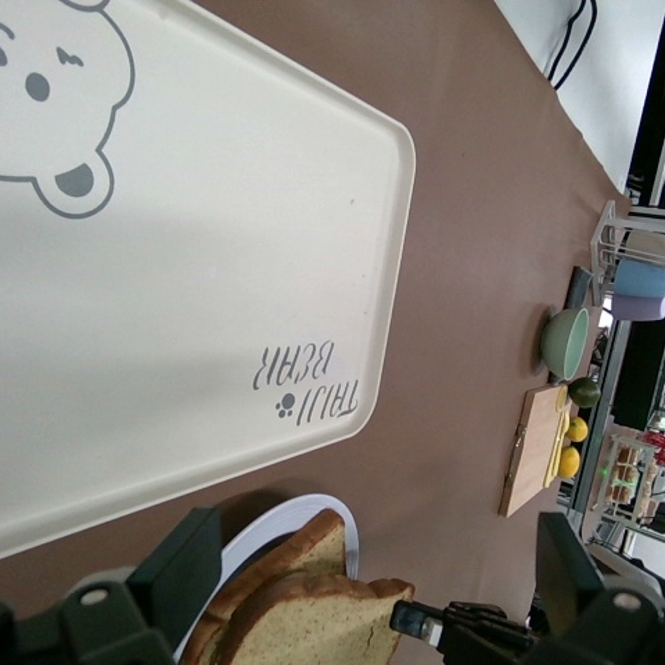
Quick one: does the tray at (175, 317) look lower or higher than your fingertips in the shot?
Higher

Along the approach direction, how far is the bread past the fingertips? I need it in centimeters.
22.0

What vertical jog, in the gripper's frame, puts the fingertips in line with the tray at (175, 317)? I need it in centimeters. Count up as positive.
+6.2

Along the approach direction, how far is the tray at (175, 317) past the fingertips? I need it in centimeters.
14.3

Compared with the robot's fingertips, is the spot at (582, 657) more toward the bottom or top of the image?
Bottom

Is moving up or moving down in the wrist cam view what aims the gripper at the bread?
down

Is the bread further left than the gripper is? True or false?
True

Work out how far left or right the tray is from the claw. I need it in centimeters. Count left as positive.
+12.4

